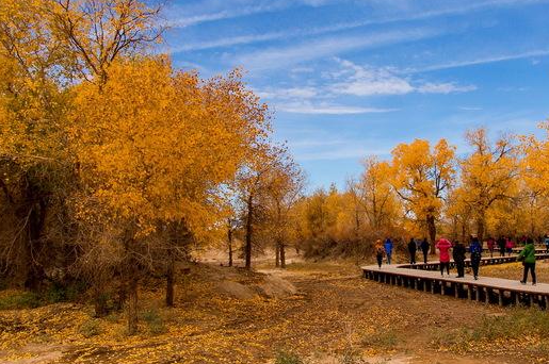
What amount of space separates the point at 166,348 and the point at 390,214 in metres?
41.5

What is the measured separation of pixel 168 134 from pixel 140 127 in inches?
27.8

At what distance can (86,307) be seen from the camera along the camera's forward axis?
19.3 meters

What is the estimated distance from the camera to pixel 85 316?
17.5 metres

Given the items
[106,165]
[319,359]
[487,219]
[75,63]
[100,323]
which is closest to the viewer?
[319,359]

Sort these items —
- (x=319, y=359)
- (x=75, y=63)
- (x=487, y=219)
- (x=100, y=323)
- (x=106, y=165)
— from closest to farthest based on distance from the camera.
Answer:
(x=319, y=359)
(x=106, y=165)
(x=100, y=323)
(x=75, y=63)
(x=487, y=219)

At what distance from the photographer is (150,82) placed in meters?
14.5

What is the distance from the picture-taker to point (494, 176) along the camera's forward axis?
150ft

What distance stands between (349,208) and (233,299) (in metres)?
41.3

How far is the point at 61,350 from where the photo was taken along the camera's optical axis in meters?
13.4

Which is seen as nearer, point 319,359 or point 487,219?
point 319,359

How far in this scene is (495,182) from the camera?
45.5 m

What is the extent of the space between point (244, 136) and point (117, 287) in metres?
7.84

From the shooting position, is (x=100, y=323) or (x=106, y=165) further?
(x=100, y=323)

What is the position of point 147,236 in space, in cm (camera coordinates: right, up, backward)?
(-343, -151, -1511)

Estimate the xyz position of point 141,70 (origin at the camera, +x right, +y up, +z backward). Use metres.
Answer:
(-3.65, 3.10, -15.22)

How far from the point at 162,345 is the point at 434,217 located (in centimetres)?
3620

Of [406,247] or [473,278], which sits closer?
[473,278]

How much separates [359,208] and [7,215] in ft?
138

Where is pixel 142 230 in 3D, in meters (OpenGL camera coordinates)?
(-3.31, -1.23, -13.99)

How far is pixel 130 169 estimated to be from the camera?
1356 cm

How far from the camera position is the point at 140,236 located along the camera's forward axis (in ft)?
47.4

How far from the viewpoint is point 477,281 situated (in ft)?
70.8
